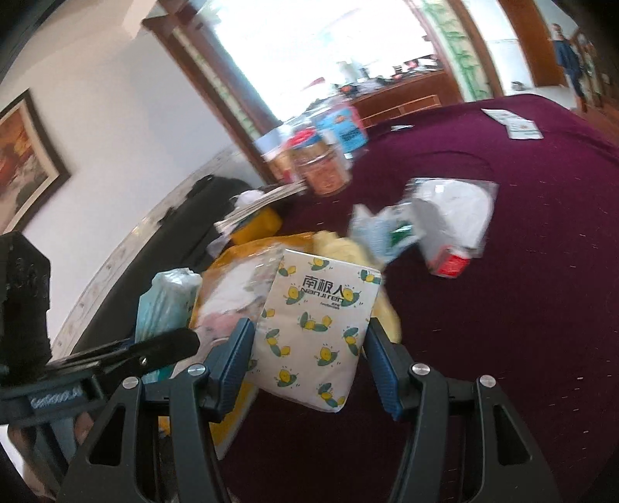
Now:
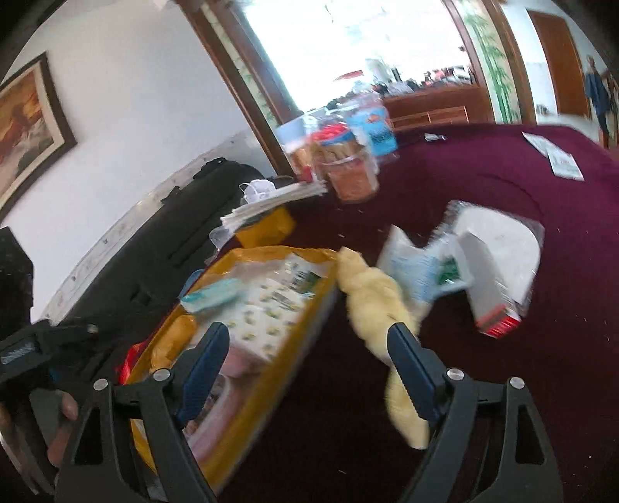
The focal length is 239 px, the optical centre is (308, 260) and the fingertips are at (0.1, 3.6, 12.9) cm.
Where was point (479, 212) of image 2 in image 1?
[435, 183]
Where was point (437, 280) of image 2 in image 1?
[391, 237]
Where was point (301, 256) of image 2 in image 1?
[284, 242]
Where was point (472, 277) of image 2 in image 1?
[423, 232]
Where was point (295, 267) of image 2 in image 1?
[279, 252]
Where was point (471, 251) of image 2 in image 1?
[425, 213]
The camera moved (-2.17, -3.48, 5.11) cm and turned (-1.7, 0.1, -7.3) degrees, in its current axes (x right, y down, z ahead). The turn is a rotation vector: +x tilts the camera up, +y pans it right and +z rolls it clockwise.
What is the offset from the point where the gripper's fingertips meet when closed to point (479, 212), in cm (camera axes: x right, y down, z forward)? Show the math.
In image 1: (435, 183)
Lens distortion: too large to triangulate
Depth by eye ≈ 23.8 cm
Right of the camera ≈ 21.4 cm
Down from the camera ≈ -5.9 cm
From the fingertips = (right, down, depth) - fingertips = (21.4, -5.9, 23.8) - (0.1, 3.6, 12.9) = (21.3, -9.5, 10.9) cm
Between the fingers? no
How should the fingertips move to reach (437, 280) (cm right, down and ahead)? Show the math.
In image 1: (391, 237)
Lens distortion: too large to triangulate
Depth by eye ≈ 17.1 cm
Right of the camera ≈ 10.3 cm
Down from the camera ≈ 1.7 cm
From the fingertips = (right, down, depth) - fingertips = (10.3, 1.7, 17.1) - (0.1, 3.6, 12.9) = (10.2, -1.9, 4.2) cm
Between the fingers? no
